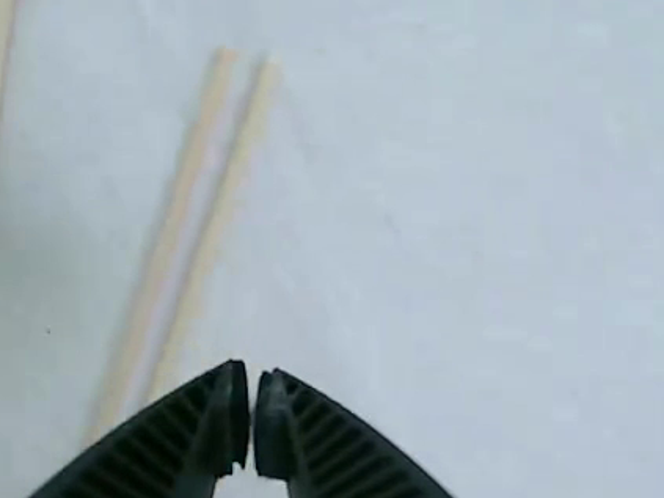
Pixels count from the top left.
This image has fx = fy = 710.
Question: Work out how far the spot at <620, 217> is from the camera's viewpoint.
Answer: around 21.7 cm

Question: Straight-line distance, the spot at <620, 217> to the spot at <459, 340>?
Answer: around 5.9 cm

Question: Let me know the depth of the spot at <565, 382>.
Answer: around 22.4 cm

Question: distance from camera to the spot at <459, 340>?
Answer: around 22.2 cm

